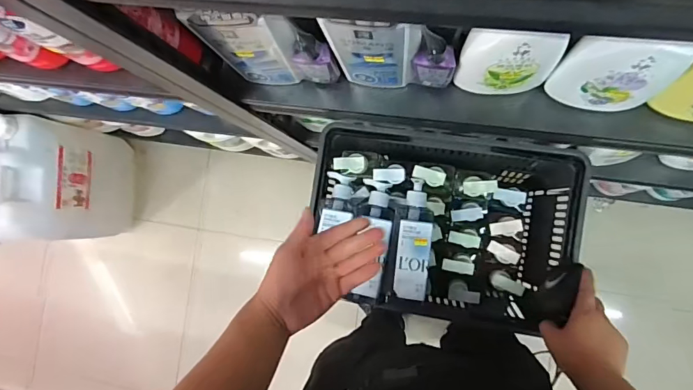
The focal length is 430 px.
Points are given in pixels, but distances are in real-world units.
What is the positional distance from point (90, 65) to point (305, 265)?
44.4 centimetres

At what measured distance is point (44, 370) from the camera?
1.69m

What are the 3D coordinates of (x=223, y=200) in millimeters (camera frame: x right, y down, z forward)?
(-453, 22, 1591)

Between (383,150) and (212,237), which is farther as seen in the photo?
(212,237)

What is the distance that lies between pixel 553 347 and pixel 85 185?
1.33 meters

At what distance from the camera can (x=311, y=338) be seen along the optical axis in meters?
1.36

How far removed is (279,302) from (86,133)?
1.20m

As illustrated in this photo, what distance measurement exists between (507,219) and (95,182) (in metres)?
1.27

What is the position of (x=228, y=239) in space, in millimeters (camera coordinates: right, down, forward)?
(-441, 168, 1616)

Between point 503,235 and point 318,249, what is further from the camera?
point 503,235

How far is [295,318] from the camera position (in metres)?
0.50

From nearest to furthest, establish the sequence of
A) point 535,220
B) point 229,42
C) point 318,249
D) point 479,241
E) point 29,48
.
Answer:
point 229,42 < point 318,249 < point 29,48 < point 479,241 < point 535,220

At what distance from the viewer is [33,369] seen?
65.55 inches

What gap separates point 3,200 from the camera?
3.892 ft

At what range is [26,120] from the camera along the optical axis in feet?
3.95

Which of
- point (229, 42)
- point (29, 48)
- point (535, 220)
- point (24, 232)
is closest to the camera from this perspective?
point (229, 42)

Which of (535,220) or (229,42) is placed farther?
(535,220)

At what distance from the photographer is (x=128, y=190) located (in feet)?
5.12

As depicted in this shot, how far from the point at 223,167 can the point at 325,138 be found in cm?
86.1

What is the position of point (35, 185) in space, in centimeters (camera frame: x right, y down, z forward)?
(-88.1, -2.7, 122.7)

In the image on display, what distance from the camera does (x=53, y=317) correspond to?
1.72 meters

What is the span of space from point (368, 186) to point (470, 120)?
0.27 meters

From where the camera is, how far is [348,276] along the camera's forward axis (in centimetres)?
53.7
